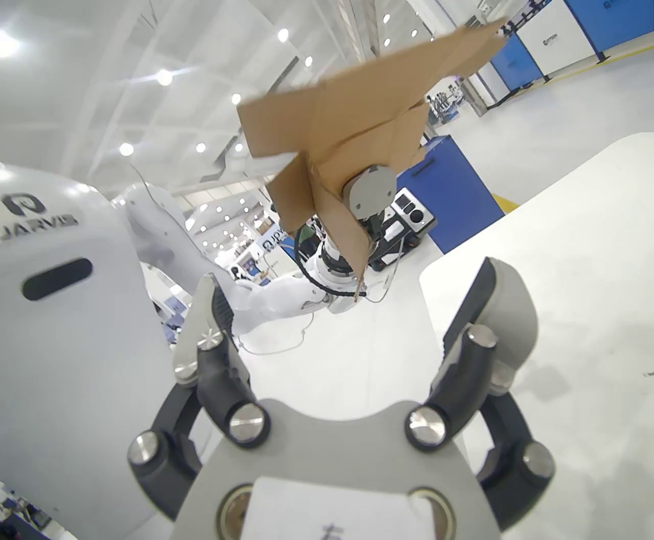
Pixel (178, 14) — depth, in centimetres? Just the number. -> 300
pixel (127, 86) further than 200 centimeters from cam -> yes
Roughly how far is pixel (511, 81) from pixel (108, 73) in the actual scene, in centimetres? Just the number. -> 701
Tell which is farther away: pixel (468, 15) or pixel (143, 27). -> pixel (468, 15)
